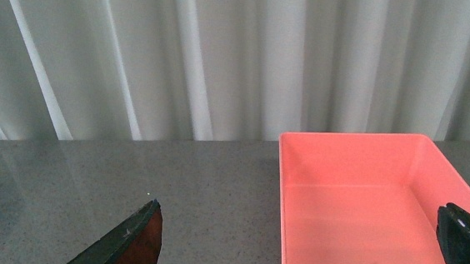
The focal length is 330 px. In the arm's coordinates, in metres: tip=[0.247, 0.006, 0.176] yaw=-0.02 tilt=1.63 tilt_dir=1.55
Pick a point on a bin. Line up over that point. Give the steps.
Bin: at (366, 250)
Where the gripper would land: below the image
Error right in the image ≈ 0.118 m
Error up in the image ≈ 0.248 m
Image right, in the arm's axes = (cos(yaw), sin(yaw)) = (cos(-0.02), sin(-0.02)) = (1.000, -0.020)
Image up, in the arm's axes = (-sin(yaw), cos(yaw)) = (0.020, 1.000)
Move = error right · image right + error up · image up = 0.118 · (1.000, -0.020) + 0.248 · (0.020, 1.000) = (0.123, 0.246) m
Goal = tip + move = (0.247, 0.006) + (0.123, 0.246) = (0.370, 0.252) m
Distance to move = √(0.123² + 0.246²) = 0.275 m
Lined up to begin with (within 0.02 m)? 0.275 ≥ 0.02, so no
